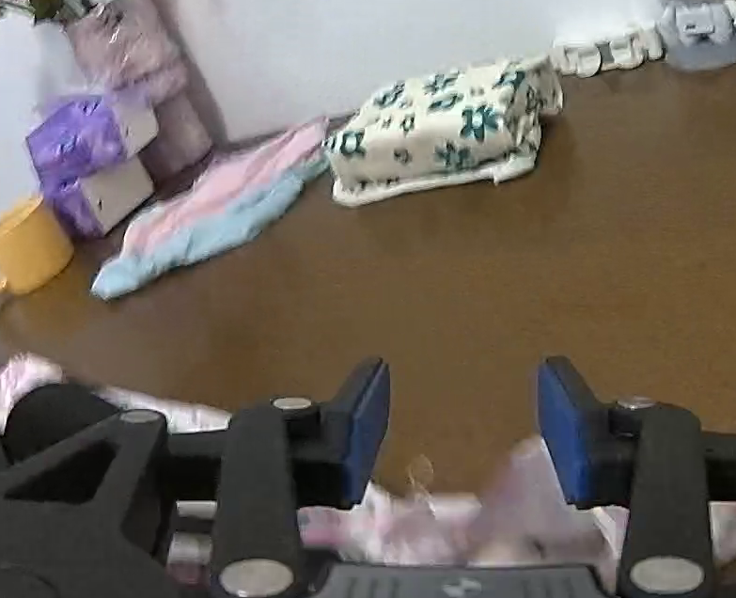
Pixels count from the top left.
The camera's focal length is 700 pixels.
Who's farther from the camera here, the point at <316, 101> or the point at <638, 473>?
the point at <316, 101>
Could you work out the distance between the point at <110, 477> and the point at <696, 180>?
about 40.0 cm
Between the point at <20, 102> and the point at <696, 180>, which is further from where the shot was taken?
the point at <20, 102>
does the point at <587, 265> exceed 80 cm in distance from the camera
no
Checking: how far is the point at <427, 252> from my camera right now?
about 45.9 cm
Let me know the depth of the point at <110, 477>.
about 8.0 cm
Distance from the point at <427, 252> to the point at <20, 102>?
about 104.0 cm
